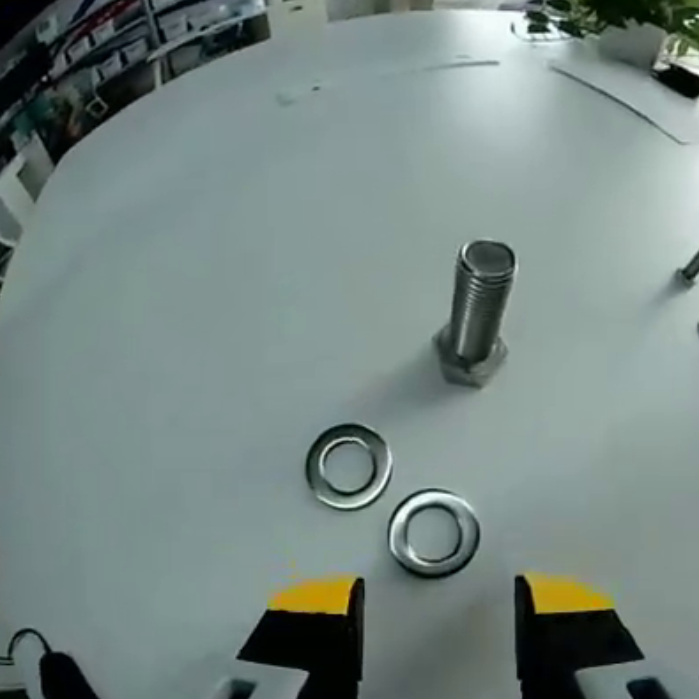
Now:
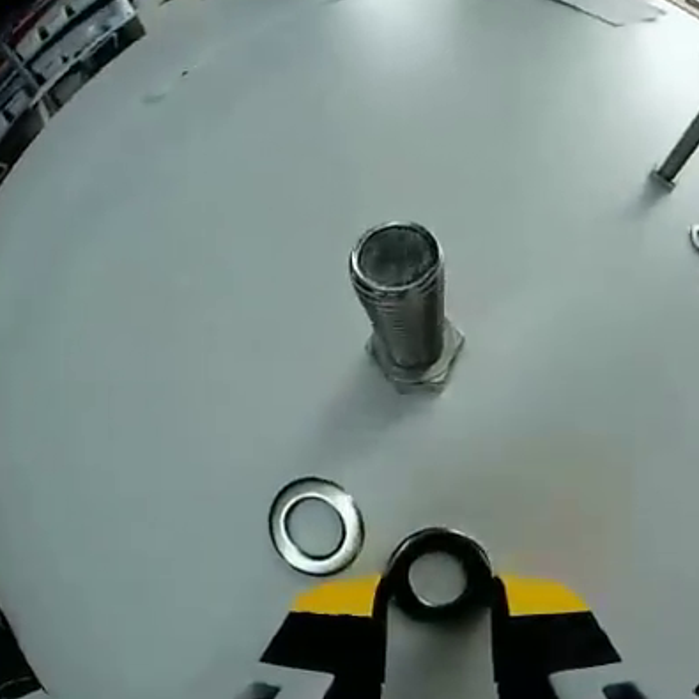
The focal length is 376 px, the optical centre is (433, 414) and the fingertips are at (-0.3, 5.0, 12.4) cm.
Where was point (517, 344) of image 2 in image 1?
[545, 370]
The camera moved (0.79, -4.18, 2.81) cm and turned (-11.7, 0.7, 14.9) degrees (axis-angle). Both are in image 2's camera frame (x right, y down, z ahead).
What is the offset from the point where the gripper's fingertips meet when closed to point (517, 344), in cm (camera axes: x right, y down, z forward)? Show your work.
In image 1: (545, 370)
Lens distortion: small
With the camera's turn undone = (545, 370) rotated by (11.7, -0.7, -14.9) degrees = (520, 261)
Disparity in y = 261 - 344 = -83 px
Pixels from centre = 261 - 414 = -153 px
Depth = (focal length · move down - pixels from centre · move ahead) / disparity = (376 · (-4.18) - (-153) · 2.81) / (-83) = (-1571.68 - (-429.93)) / (-83) = -1141.75 / (-83) = 13.8 cm
Right of the camera = (x - centre x) · depth / focal length = (517 - 433) · 13.8 / 376 = 3.1 cm
Down from the camera = (y - centre y) · depth / focal length = (344 - 414) · 13.8 / 376 = -2.6 cm
From the fingertips = (right, down, depth) - fingertips = (3.1, -2.6, 13.8) - (-0.3, 5.0, 12.4) = (3.4, -7.6, 1.4) cm
Would closing now pinch that exact spot? no
